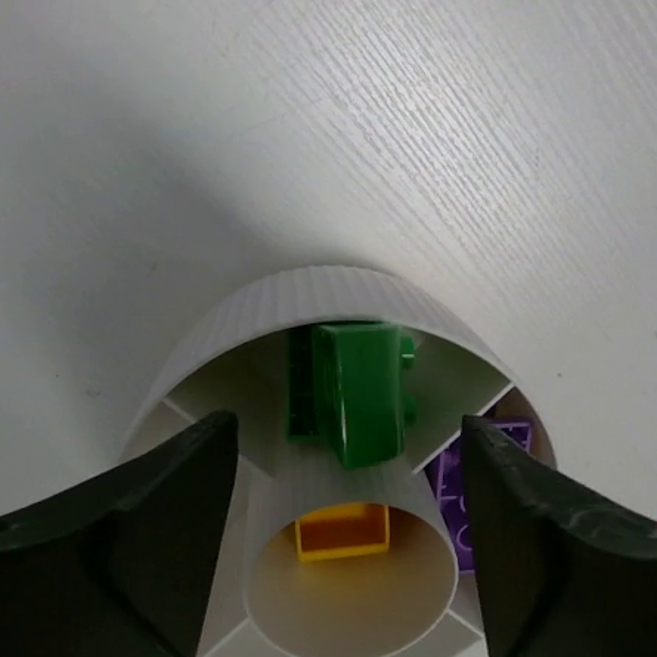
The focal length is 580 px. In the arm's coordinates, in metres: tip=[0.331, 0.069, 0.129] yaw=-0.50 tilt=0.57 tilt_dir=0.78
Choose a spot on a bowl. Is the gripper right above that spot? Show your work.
Bowl: at (335, 288)
Spot straight below the gripper: (344, 421)
Error right in the picture ≈ 0.003 m
Error up in the picture ≈ 0.026 m
Picture right, in the arm's axes = (cos(yaw), sin(yaw)) = (cos(-0.50), sin(-0.50)) = (0.878, -0.479)
Picture up, in the arm's axes = (-sin(yaw), cos(yaw)) = (0.479, 0.878)
Move = error right × picture right + error up × picture up = 0.003 × (0.878, -0.479) + 0.026 × (0.479, 0.878) = (0.015, 0.021) m
New position = tip + move = (0.331, 0.069) + (0.015, 0.021) = (0.346, 0.090) m
Length of the move = √(0.015² + 0.021²) = 0.026 m
Lined up (within 0.02 m)? 0.026 ≥ 0.02, so no
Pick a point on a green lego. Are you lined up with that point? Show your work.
Green lego: at (366, 391)
Spot straight below the gripper: (344, 421)
Error right in the picture ≈ 0.005 m
Error up in the picture ≈ 0.007 m
Picture right, in the arm's axes = (cos(yaw), sin(yaw)) = (cos(-0.50), sin(-0.50)) = (0.878, -0.479)
Picture up, in the arm's axes = (-sin(yaw), cos(yaw)) = (0.479, 0.878)
Move = error right × picture right + error up × picture up = 0.005 × (0.878, -0.479) + 0.007 × (0.479, 0.878) = (0.008, 0.004) m
New position = tip + move = (0.331, 0.069) + (0.008, 0.004) = (0.339, 0.073) m
Length of the move = √(0.008² + 0.004²) = 0.009 m
Lined up (within 0.02 m)? 0.009 < 0.02, so yes
